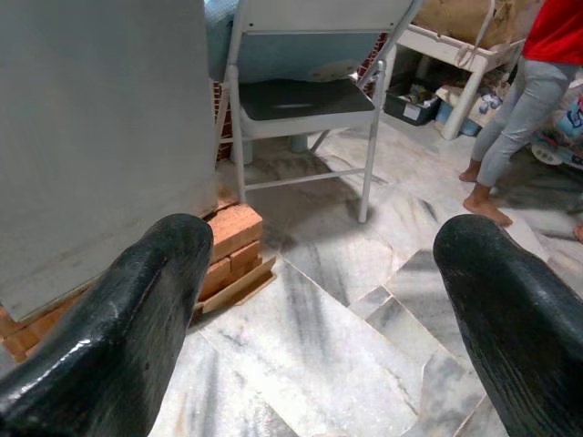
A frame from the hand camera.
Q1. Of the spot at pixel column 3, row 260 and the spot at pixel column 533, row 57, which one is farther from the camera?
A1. the spot at pixel column 533, row 57

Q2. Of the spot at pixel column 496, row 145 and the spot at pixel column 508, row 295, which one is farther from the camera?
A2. the spot at pixel column 496, row 145

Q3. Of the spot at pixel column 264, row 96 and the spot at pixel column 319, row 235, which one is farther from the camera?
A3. the spot at pixel column 319, row 235

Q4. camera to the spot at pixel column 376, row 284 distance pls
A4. 102.9 centimetres

